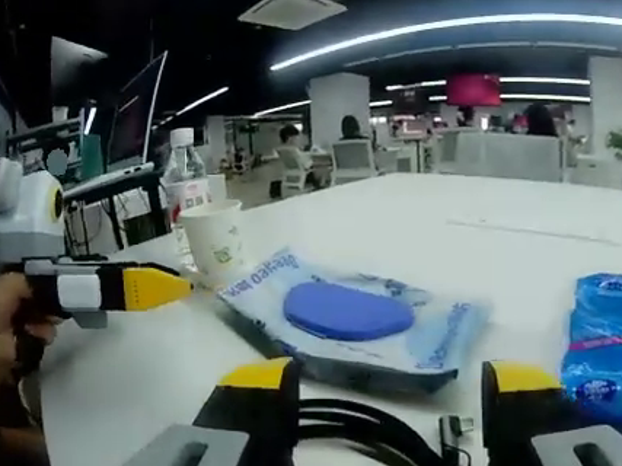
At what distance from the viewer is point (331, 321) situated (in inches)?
8.23

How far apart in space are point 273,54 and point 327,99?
125.8 centimetres

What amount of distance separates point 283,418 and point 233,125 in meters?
5.788

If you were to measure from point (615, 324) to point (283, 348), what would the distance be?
205 millimetres

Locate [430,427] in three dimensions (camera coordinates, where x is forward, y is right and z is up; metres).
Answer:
(0.128, 0.055, -0.102)

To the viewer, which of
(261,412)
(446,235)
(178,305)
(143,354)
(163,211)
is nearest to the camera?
(261,412)

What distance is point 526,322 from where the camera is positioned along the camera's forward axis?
0.614 ft

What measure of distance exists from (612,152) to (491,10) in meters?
2.355

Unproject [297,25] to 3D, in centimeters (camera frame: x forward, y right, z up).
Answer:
(347.1, -33.9, 273.9)

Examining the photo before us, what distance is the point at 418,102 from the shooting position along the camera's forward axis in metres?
3.668

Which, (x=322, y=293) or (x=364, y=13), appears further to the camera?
(x=364, y=13)

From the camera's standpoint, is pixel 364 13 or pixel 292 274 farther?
pixel 364 13

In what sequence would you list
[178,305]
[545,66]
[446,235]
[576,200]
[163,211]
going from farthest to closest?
[545,66] > [163,211] > [576,200] > [446,235] > [178,305]

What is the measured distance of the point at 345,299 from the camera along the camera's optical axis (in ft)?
0.786

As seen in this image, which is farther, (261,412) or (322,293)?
(322,293)

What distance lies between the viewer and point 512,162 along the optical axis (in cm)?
105.7

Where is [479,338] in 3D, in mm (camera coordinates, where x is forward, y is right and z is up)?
(187, 117, -77)

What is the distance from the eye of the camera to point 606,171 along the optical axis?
197.3 cm

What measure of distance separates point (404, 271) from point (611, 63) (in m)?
6.023

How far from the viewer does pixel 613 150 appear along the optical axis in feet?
6.832

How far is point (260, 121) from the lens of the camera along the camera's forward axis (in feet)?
17.418

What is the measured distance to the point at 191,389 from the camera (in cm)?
17.9

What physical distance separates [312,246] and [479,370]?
0.298m
